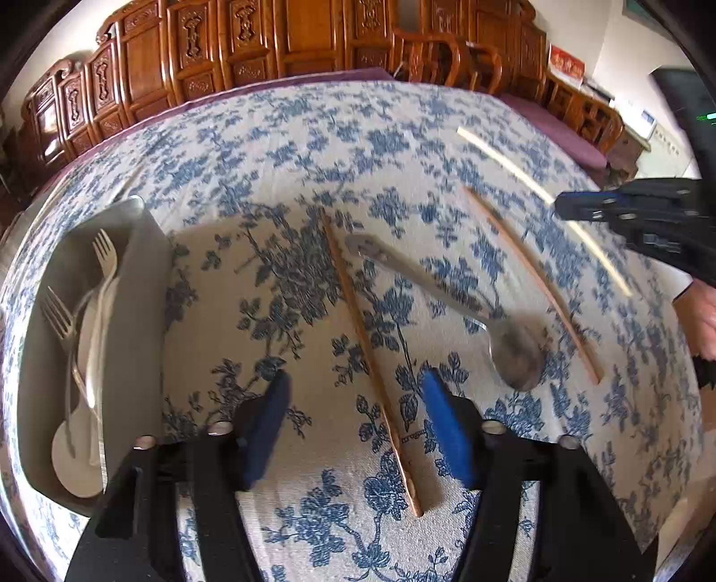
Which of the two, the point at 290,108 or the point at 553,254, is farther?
the point at 290,108

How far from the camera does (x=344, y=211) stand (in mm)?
205

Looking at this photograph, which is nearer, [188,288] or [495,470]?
[495,470]

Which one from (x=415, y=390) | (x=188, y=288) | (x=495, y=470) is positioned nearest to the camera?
(x=495, y=470)

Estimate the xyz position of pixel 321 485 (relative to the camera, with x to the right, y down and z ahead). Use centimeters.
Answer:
(-1.8, 9.0, 11.5)

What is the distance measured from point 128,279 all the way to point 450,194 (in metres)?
0.253

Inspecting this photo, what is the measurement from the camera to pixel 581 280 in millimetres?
186

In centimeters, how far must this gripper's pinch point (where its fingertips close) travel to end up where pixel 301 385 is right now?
3.2

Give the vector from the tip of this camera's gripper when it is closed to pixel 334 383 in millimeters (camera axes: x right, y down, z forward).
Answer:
(-12, 7, 11)

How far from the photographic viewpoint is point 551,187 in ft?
0.843

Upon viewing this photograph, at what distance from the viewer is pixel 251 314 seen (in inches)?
6.27

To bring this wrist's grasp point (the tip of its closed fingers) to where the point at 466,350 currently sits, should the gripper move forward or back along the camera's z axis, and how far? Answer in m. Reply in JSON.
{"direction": "forward", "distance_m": 0.023}

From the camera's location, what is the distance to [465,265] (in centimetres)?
18.4

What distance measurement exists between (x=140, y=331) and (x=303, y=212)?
0.476 feet

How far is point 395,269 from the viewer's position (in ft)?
0.589

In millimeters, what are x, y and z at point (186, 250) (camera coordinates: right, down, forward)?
(-135, -43, 184)

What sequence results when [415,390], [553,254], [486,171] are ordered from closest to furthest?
[415,390] < [553,254] < [486,171]

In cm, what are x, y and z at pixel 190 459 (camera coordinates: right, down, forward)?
(-4.6, 4.2, 5.6)

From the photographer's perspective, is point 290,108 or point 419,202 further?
point 290,108

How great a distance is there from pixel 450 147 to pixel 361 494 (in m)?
0.339

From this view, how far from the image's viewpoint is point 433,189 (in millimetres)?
226

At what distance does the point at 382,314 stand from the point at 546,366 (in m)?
0.117

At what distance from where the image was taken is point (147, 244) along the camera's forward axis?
5.45 inches

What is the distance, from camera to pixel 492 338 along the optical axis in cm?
15.2

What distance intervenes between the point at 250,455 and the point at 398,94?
1.696 ft

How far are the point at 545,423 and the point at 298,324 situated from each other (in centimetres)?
16.5

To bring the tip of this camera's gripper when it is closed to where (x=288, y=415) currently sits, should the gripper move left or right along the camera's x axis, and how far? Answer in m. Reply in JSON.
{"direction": "left", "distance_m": 0.036}
